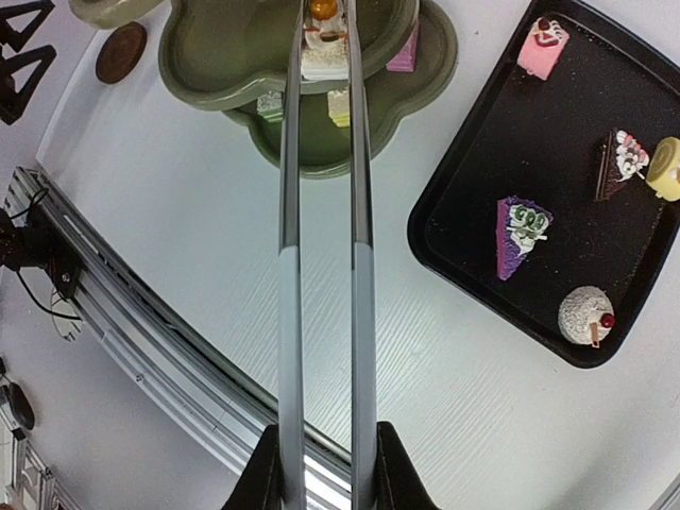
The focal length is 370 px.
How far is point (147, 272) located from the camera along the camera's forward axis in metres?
0.428

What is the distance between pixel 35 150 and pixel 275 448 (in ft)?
2.445

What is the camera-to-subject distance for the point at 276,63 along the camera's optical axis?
0.236 meters

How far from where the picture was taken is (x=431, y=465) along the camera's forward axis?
0.330 m

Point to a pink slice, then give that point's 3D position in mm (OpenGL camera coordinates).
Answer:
(540, 51), at (191, 188, -262)

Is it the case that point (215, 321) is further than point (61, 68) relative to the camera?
No

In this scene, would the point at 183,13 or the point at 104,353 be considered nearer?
the point at 183,13

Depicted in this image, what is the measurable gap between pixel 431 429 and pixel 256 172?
326 mm

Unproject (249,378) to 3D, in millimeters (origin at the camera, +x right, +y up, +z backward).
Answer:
(-93, -138, -388)

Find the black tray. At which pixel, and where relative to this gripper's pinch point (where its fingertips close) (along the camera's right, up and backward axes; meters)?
(457, 202), offset (0.118, 0.102, -0.233)

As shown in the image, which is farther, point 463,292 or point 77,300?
point 77,300

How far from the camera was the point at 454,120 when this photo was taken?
1.076 feet

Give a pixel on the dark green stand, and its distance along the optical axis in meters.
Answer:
(213, 64), 0.253 meters

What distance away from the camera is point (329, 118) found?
35.6cm

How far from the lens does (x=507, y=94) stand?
1.022 feet

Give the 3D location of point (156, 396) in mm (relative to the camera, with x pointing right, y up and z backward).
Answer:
(-225, -181, -408)

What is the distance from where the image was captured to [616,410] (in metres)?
0.276

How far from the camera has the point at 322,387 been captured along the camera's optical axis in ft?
1.191

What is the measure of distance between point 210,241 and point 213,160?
0.309 ft

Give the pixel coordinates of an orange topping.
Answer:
(323,6)

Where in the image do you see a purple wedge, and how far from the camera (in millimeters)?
[521, 228], 277 millimeters

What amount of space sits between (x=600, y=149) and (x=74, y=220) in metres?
0.698
